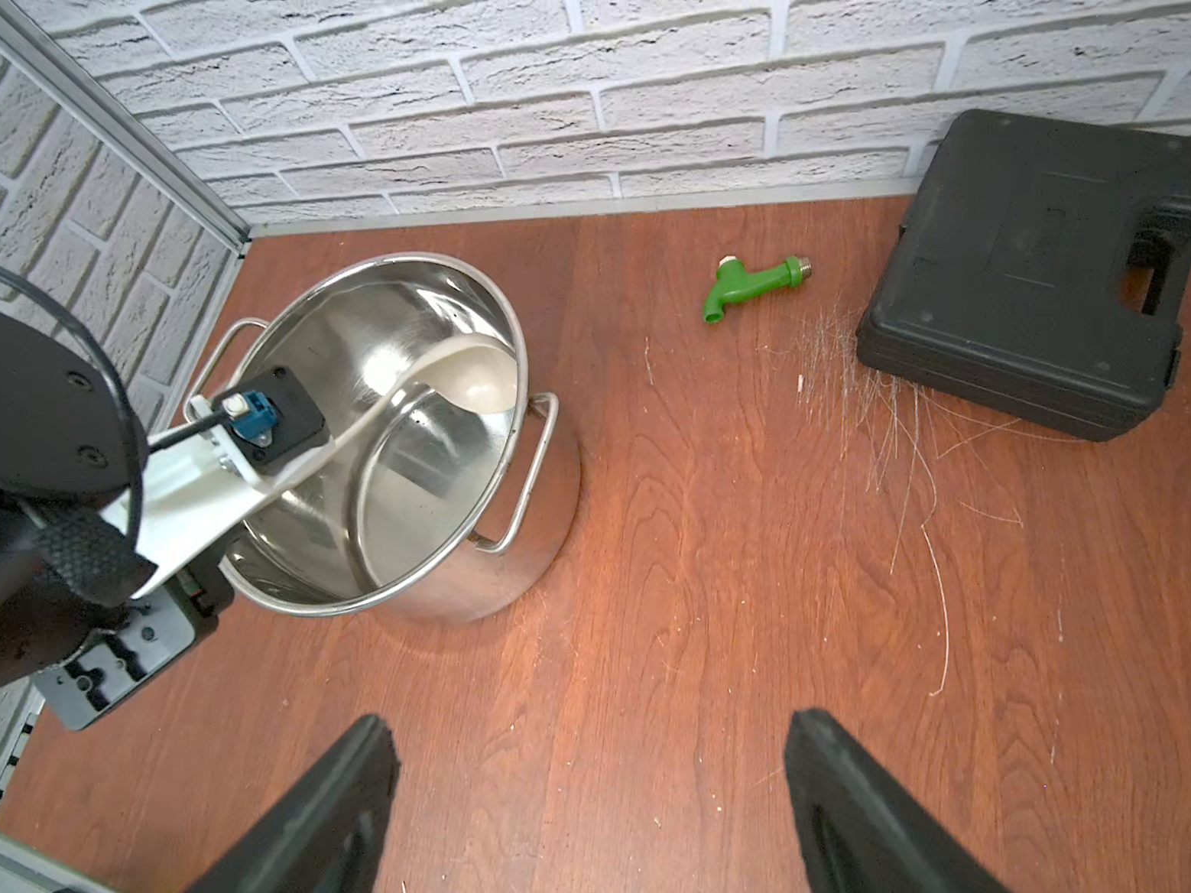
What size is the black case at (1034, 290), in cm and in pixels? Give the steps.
True size ≈ 23.6 cm
Edges: (999, 409), (1085, 124)
Size in the image = √((1085 − 999)² + (409 − 124)²) = 298 px
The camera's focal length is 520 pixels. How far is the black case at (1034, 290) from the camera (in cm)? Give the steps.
Depth = focal length × true size / size in the image = 520 × 23.6 / 298 = 41.2 cm
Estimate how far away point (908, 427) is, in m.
0.44
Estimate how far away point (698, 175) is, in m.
0.58
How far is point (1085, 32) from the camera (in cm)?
40.9
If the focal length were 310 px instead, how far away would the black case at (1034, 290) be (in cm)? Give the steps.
Depth = focal length × true size / size in the image = 310 × 23.6 / 298 = 24.6 cm
